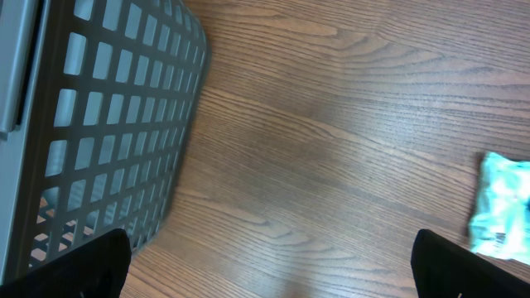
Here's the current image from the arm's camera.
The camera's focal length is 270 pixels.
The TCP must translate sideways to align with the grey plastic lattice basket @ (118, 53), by 11 cm to the left.
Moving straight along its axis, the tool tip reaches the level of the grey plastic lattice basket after 15 cm.
